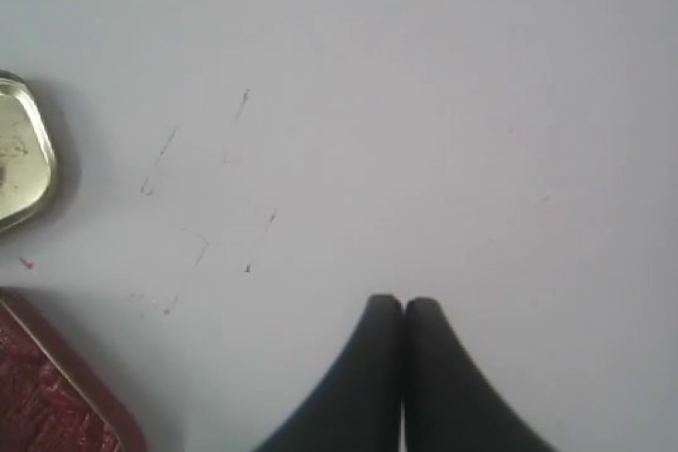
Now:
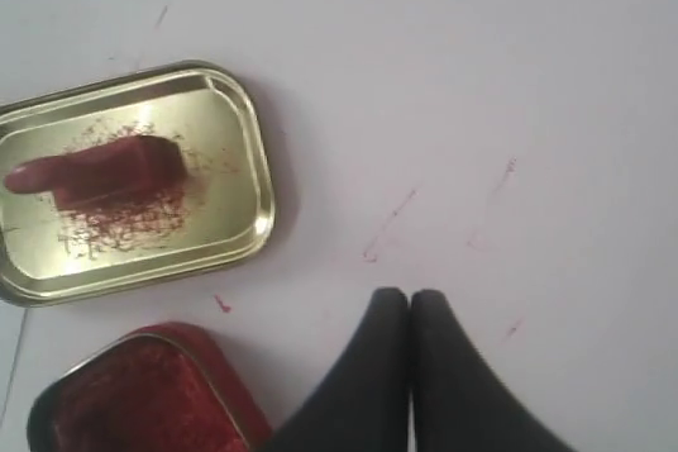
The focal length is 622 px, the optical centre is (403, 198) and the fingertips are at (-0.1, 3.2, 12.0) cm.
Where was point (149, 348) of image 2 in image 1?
out of view
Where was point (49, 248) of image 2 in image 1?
out of view
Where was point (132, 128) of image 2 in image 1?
out of view
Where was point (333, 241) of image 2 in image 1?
[113, 186]
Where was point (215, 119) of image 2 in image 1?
[7, 116]
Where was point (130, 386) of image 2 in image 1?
out of view
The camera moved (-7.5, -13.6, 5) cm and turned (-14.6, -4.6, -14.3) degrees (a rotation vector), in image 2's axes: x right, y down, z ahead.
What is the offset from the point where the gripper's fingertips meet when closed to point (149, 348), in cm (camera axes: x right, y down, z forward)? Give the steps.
Match in image 1: out of view, so can't triangulate
Estimated depth ≈ 25.6 cm
Right of the camera ≈ -10.3 cm
Down from the camera ≈ 6.1 cm
Offset = (right, down, depth) − fingertips = (-10.3, 6.1, 25.6) − (-0.1, 3.2, 12.0) = (-10.2, 2.9, 13.6) cm
Is that point where the fingertips would close? no
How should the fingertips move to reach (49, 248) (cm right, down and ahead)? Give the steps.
Match in image 1: out of view, so can't triangulate
Estimated depth ≈ 27.0 cm
Right of the camera ≈ -15.2 cm
Down from the camera ≈ 2.2 cm
Offset = (right, down, depth) − fingertips = (-15.2, 2.2, 27.0) − (-0.1, 3.2, 12.0) = (-15.1, -1.0, 15.0) cm
Is that point where the fingertips would close? no
